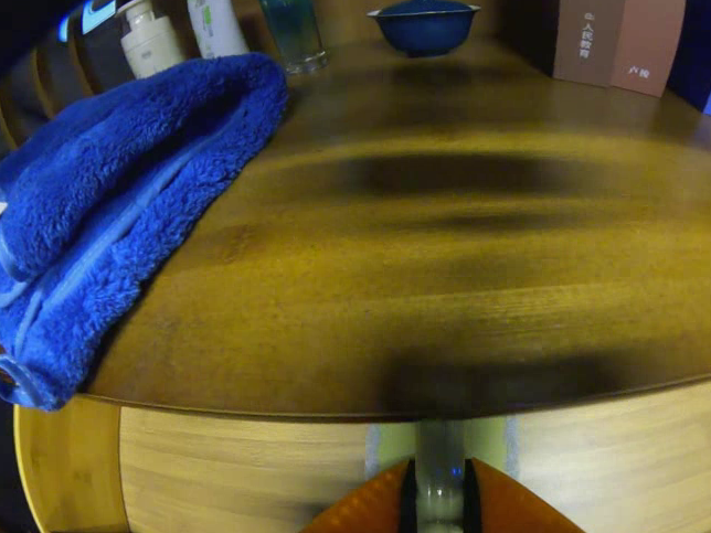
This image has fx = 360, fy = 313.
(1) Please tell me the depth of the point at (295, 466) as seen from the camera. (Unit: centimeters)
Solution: approximately 17.2 cm
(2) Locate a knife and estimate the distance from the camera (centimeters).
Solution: no knife in view
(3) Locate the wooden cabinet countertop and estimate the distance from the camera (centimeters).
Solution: (502, 270), 8.7 cm
